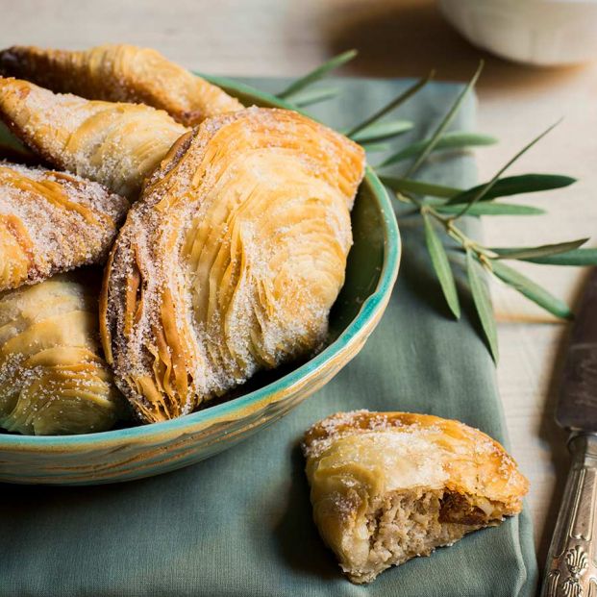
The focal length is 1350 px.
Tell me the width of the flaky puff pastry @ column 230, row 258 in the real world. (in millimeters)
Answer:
Around 71 mm
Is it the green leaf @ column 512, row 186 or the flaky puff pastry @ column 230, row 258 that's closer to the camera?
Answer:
The flaky puff pastry
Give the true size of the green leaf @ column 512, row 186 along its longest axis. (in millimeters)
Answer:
Around 51 mm
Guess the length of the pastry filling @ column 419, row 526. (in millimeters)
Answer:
Around 54 mm
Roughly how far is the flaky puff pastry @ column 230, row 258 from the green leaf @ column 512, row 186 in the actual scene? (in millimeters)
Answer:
Around 156 mm
